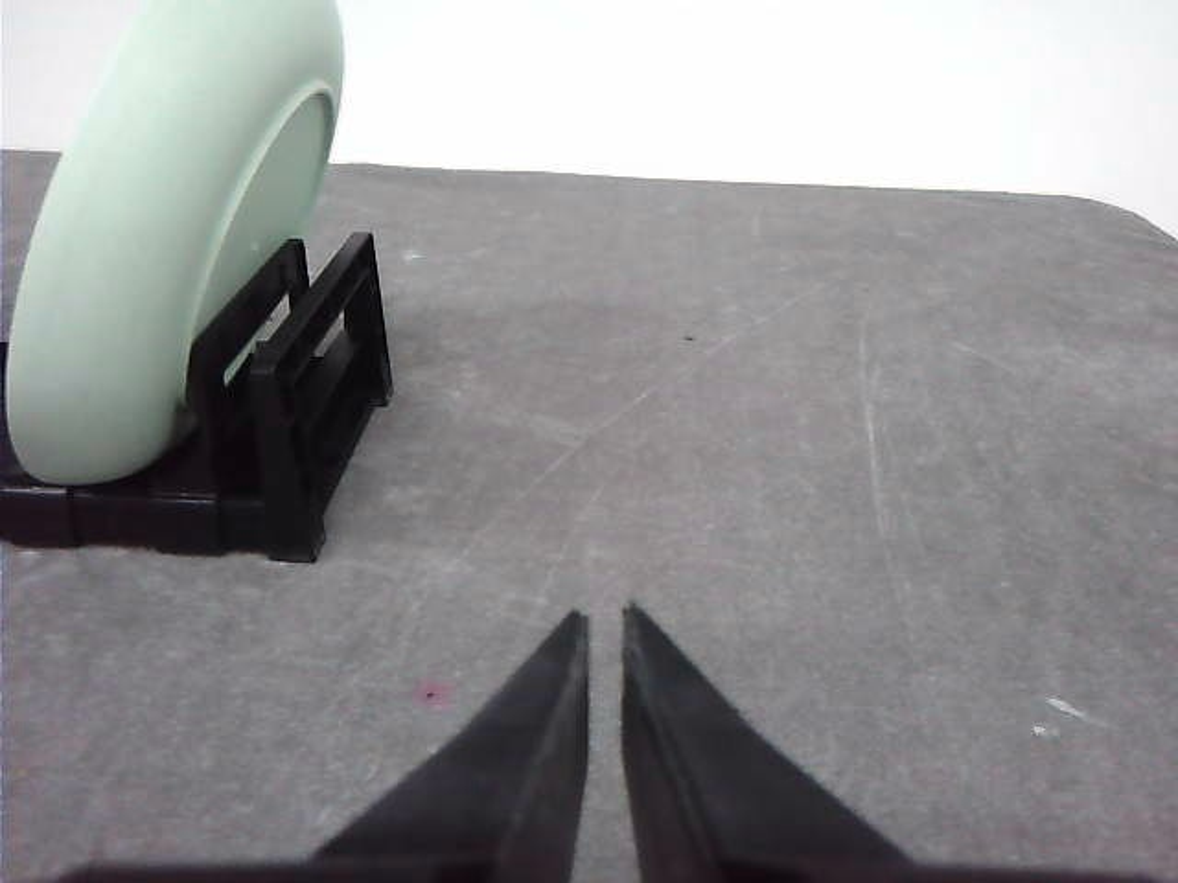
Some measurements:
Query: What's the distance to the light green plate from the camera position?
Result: 8.6 inches
